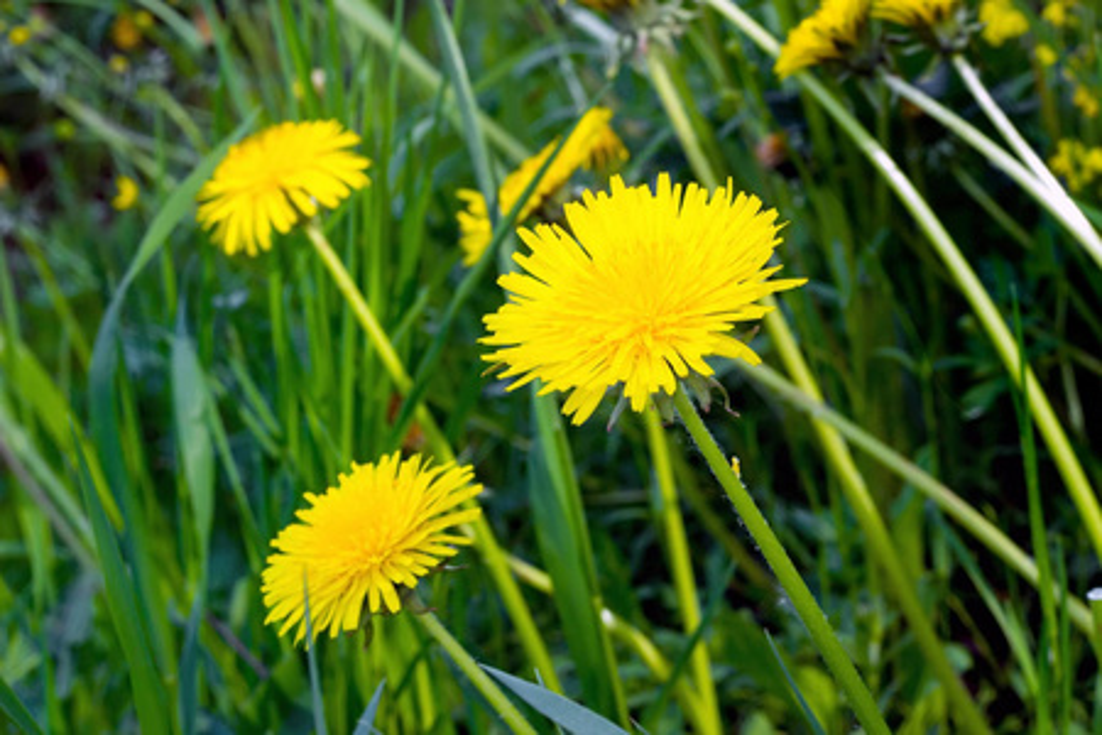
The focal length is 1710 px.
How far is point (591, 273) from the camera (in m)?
0.224
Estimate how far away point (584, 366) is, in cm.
21.7
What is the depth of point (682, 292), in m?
0.218
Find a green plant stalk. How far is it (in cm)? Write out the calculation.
Pixel: (444, 456)
Edges: (312, 221), (557, 687)
Size in the image = sqrt((557 - 312)**2 + (687 - 221)**2) = 526 px
True size ~ 9.1 cm
Distance = focal length * true size / size in the image = 1710 * 9.1 / 526 = 29.6 cm
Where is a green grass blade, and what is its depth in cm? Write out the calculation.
Pixel: (571, 559)
Edges: (535, 388), (608, 716)
Size in the image = sqrt((608 - 535)**2 + (716 - 388)**2) = 336 px
True size ~ 5.6 cm
Distance = focal length * true size / size in the image = 1710 * 5.6 / 336 = 28.5 cm
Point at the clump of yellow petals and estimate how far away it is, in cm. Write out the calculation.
Pixel: (635, 292)
Edges: (483, 358), (777, 226)
Size in the image = sqrt((777 - 483)**2 + (358 - 226)**2) = 322 px
True size ~ 4.1 cm
Distance = focal length * true size / size in the image = 1710 * 4.1 / 322 = 21.8 cm
